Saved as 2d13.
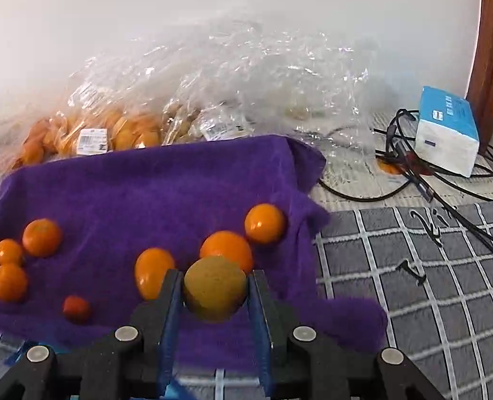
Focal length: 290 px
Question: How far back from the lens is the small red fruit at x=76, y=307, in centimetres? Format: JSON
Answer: {"value_cm": 18.7}

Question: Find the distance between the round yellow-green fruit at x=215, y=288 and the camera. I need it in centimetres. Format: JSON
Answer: {"value_cm": 10.6}

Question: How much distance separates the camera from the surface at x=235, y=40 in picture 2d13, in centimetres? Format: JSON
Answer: {"value_cm": 34.0}

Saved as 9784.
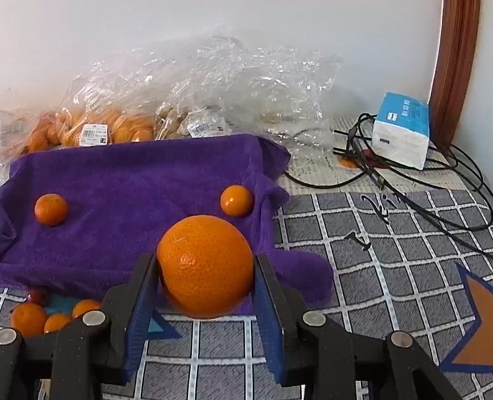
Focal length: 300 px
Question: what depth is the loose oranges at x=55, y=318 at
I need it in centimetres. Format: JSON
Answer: {"value_cm": 19.9}

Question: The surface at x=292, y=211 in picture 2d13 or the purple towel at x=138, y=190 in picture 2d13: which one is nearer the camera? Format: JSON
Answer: {"value": "surface at x=292, y=211 in picture 2d13"}

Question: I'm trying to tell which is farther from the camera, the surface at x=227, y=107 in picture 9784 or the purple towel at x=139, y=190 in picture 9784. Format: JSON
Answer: {"value": "surface at x=227, y=107 in picture 9784"}

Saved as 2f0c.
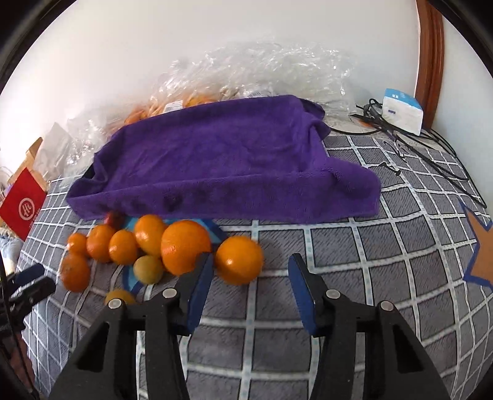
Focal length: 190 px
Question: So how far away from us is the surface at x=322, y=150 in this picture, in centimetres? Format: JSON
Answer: {"value_cm": 16.2}

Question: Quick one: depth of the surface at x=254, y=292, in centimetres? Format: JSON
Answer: {"value_cm": 12.3}

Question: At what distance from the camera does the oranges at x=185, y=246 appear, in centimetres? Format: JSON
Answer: {"value_cm": 11.8}

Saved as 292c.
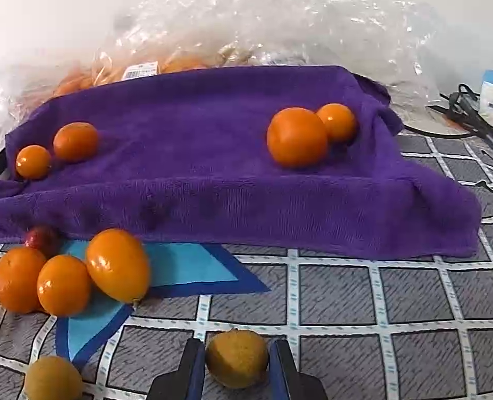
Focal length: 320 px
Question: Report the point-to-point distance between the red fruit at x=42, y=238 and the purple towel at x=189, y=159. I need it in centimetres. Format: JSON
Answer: {"value_cm": 11.8}

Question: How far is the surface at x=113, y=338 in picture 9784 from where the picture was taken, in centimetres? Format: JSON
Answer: {"value_cm": 6.6}

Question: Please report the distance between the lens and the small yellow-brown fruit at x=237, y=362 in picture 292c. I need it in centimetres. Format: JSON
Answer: {"value_cm": 9.8}

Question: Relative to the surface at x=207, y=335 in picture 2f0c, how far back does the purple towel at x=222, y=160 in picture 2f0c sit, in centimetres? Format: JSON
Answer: {"value_cm": 11.1}

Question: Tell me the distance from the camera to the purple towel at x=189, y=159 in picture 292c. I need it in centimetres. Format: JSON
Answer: {"value_cm": 23.6}

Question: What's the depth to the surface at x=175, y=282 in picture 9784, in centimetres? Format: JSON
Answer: {"value_cm": 9.9}

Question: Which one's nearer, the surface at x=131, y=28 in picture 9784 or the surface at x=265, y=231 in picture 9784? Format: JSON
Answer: {"value": "surface at x=265, y=231 in picture 9784"}

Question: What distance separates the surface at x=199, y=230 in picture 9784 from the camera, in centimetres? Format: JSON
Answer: {"value_cm": 10.8}

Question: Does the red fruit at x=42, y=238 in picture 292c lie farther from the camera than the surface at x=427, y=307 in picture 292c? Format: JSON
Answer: {"value": true}

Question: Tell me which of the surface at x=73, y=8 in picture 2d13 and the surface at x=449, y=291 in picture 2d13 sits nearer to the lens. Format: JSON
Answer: {"value": "surface at x=449, y=291 in picture 2d13"}

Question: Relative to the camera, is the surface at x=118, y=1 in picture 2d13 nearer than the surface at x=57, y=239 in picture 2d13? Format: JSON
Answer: {"value": false}

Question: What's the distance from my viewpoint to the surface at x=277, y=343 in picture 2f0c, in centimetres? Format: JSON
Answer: {"value_cm": 9.7}

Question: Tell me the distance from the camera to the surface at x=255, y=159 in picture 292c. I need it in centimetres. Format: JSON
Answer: {"value_cm": 22.8}

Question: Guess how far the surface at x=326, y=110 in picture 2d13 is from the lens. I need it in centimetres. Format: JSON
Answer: {"value_cm": 35.7}

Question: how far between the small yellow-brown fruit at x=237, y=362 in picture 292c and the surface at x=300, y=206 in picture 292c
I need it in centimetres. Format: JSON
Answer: {"value_cm": 8.5}

